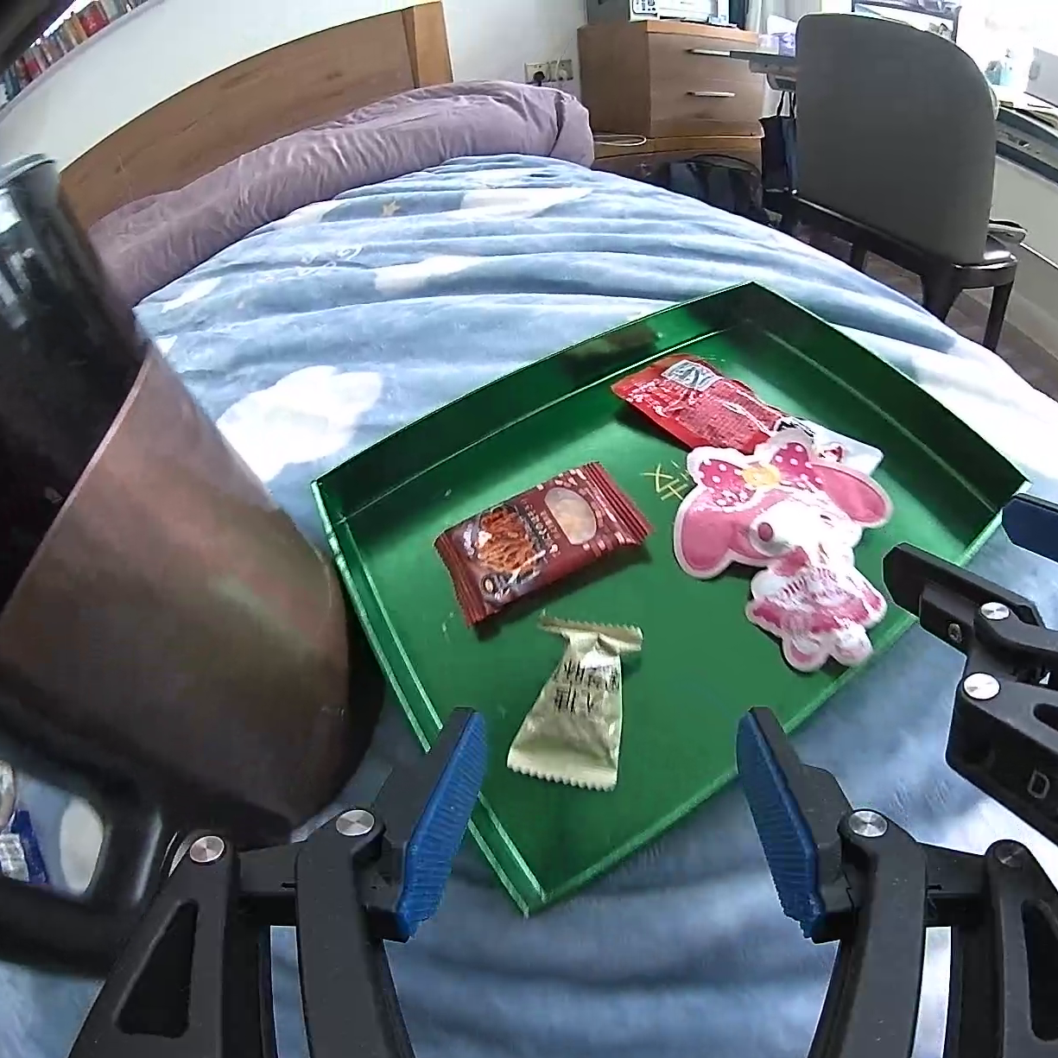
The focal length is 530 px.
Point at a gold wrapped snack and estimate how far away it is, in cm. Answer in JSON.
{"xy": [575, 709], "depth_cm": 18.4}
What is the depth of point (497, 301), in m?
0.355
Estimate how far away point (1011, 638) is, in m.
0.087
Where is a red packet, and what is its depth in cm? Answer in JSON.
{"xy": [696, 402], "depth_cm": 27.4}
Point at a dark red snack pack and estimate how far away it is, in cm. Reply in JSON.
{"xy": [541, 536], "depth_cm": 23.3}
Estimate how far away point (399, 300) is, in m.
0.387
